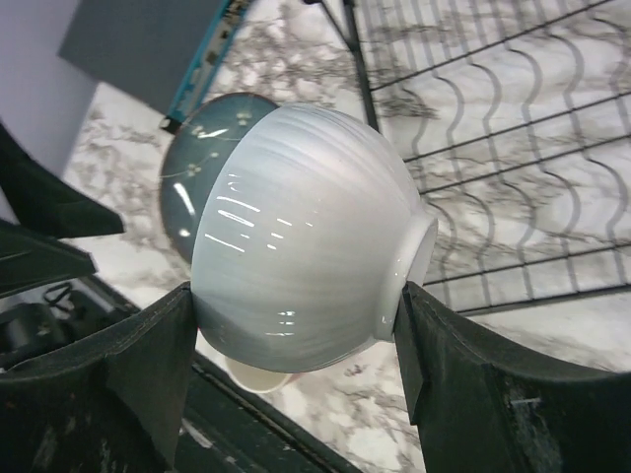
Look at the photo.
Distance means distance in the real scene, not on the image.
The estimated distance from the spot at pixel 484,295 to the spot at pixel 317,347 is 0.299 m.
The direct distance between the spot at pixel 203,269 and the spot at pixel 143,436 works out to 0.050 m.
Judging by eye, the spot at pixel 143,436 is 0.088 m from the camera.
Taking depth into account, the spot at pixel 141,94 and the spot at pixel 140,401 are 0.556 m apart.
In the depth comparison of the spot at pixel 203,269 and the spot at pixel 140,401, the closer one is the spot at pixel 140,401.
